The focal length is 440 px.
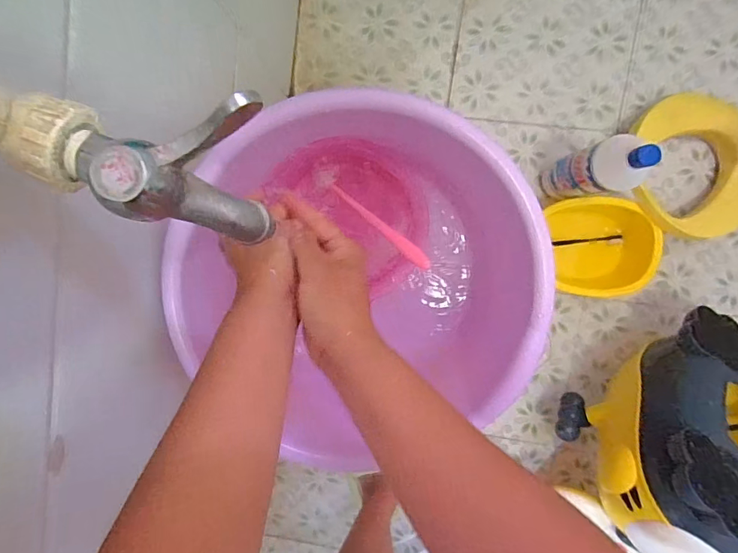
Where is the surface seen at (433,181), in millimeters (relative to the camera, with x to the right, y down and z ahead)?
(70, -106, 501)

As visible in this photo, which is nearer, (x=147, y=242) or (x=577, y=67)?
(x=147, y=242)

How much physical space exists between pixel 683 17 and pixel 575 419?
733 mm

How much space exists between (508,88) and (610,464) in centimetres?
65.5

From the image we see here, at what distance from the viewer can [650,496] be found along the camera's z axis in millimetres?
619

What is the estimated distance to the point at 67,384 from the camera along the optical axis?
0.295 metres

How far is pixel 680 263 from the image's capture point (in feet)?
2.837

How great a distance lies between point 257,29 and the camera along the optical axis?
72.5 cm

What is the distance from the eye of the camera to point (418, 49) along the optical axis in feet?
2.744

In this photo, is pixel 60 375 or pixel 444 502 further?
pixel 60 375

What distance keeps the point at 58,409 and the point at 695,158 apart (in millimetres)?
1020

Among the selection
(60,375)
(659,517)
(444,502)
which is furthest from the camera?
(659,517)

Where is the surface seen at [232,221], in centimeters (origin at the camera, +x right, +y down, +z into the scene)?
(-6.2, -2.5, 19.2)

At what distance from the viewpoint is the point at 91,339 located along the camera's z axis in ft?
1.039

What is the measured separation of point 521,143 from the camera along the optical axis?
0.857m

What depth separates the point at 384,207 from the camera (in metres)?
0.515

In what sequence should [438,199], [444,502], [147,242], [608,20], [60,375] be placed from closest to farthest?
[444,502] → [60,375] → [147,242] → [438,199] → [608,20]

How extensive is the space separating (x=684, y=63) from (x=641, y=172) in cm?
39.7

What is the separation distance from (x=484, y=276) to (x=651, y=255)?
18.41 inches

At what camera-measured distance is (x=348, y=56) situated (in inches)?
32.87

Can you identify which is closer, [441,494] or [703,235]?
[441,494]

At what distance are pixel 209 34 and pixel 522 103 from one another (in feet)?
1.922

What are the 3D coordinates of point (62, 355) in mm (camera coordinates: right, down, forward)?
(-214, 55, 287)
